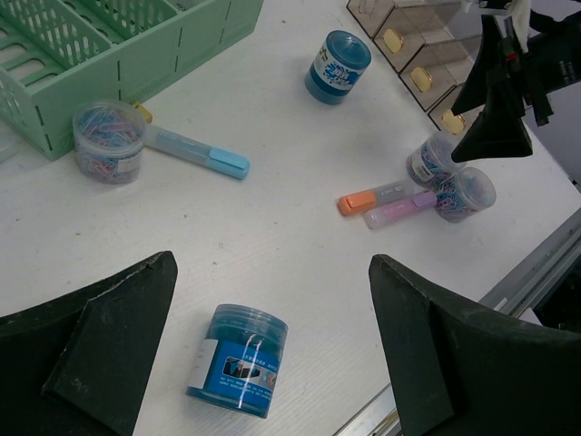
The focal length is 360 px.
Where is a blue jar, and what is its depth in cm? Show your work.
Position in the image: (239, 358)
Edges: (225, 407), (252, 308)
Size in the image = √((252 - 225)² + (407 - 308)²) = 103 px
Actual size ≈ 7.1 cm
Depth = focal length · actual size / size in the image = 360 · 7.1 / 103 = 24.8 cm
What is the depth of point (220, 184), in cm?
38.1
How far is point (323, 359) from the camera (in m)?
0.344
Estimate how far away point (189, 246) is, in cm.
34.1
